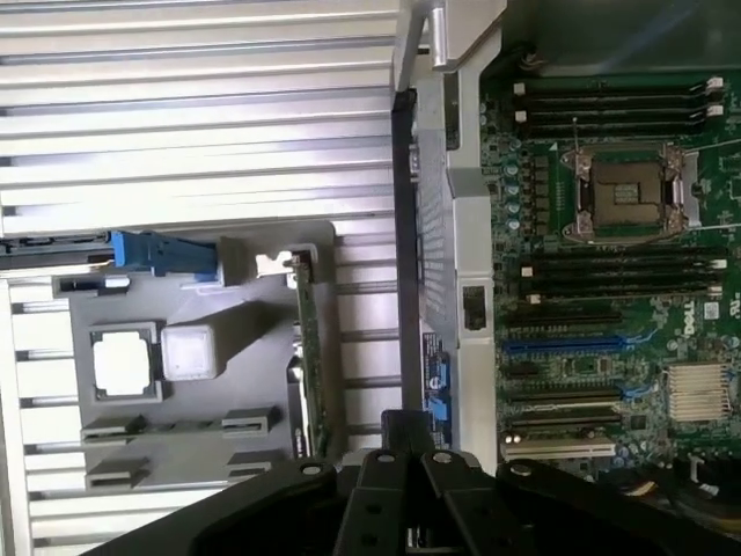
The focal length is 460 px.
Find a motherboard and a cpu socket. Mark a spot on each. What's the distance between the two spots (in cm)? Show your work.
Motherboard: at (614, 173), depth ≈ 34.8 cm
Cpu socket: at (631, 188), depth ≈ 34.9 cm
Difference across the image ≈ 1.8 cm
Depth difference = 34.9 - 34.8 = 0.1 cm
Total distance = √(difference across the image² + depth difference²) = √(1.8² + 0.1²) = 1.8 cm
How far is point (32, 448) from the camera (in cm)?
38.3
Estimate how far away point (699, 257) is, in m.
0.349
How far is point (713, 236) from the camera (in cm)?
35.2
